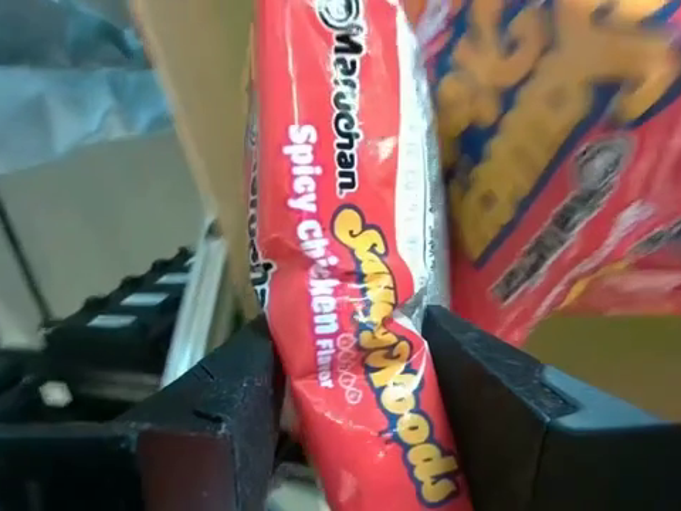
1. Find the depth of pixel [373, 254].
Approximately 81 mm.
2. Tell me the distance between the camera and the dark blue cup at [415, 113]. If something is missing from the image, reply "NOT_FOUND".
NOT_FOUND
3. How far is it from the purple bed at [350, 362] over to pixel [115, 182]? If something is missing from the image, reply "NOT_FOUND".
NOT_FOUND
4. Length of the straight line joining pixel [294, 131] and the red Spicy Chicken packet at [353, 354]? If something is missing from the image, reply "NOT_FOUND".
Approximately 40 mm.
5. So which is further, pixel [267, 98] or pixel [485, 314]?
Pixel [485, 314].
